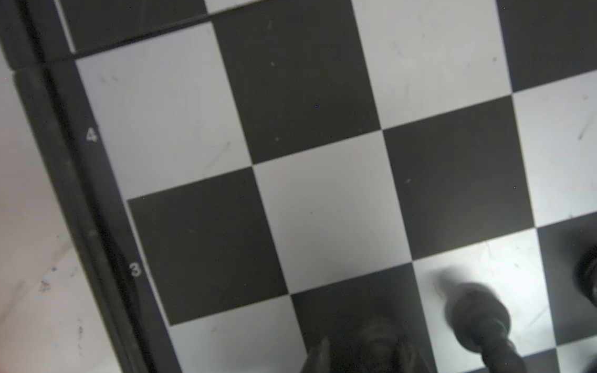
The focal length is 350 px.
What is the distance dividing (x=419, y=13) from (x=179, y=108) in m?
0.07

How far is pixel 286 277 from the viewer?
4.06 inches

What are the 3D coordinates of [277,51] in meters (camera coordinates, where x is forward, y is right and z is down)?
(0.092, -0.005, -0.033)

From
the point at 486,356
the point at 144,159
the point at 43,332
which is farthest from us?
the point at 43,332

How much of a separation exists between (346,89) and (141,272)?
73 millimetres

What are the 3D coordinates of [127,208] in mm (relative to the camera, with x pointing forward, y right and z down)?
(107, -45, 5)

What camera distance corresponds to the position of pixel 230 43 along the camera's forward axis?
94 mm

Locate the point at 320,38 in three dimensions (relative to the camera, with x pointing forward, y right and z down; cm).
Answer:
(9.0, 0.6, -3.6)

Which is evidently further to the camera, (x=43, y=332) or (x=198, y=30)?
(x=43, y=332)

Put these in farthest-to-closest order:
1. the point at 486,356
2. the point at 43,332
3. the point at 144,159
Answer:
the point at 43,332 → the point at 144,159 → the point at 486,356

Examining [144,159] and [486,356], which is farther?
[144,159]

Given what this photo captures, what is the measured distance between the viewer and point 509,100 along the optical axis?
0.08 metres

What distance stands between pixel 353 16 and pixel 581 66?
6.1 cm

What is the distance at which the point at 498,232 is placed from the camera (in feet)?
0.30

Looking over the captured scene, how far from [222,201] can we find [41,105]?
0.165ft

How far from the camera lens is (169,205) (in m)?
0.10

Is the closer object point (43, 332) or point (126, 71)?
point (126, 71)

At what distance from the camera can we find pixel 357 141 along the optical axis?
93 mm

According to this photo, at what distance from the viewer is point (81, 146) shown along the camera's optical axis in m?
0.11

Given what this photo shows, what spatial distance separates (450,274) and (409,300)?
0.01 meters

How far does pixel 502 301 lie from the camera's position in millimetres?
94

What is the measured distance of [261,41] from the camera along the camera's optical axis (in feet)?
0.30

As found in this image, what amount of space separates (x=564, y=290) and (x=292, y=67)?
96 millimetres
